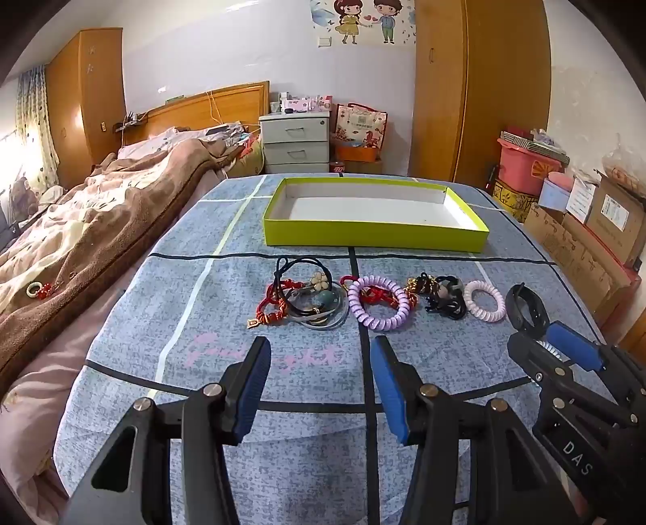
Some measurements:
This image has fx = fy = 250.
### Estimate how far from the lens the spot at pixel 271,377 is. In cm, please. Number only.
15.7

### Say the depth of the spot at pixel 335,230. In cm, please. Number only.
26.4

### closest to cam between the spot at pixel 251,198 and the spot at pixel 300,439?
spot at pixel 300,439

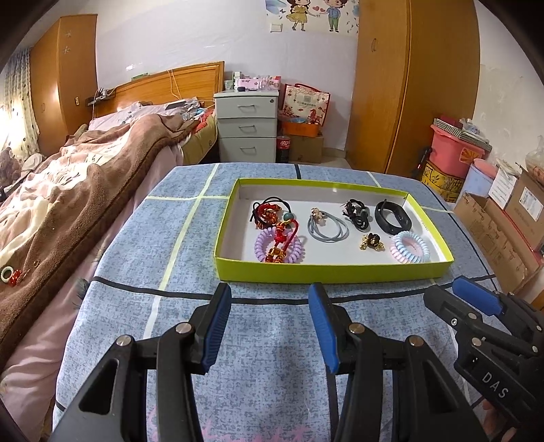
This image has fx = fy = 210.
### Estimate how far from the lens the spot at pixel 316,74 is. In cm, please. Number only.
127.4

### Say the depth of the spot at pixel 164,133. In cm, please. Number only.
69.5

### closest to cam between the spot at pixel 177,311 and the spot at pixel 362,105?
spot at pixel 177,311

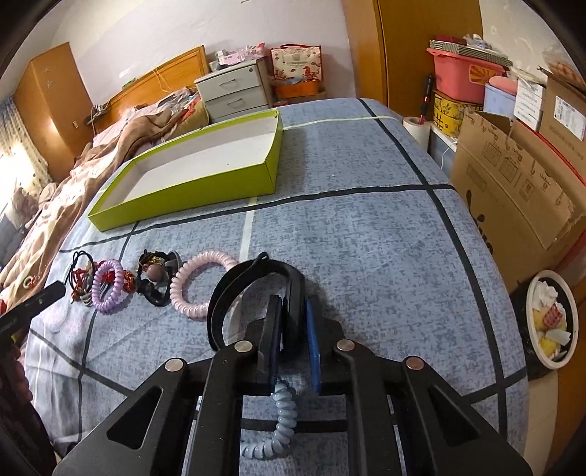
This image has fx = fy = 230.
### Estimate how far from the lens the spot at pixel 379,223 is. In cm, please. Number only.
15.2

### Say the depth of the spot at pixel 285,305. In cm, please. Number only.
11.6

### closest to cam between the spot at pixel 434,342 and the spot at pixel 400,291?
spot at pixel 434,342

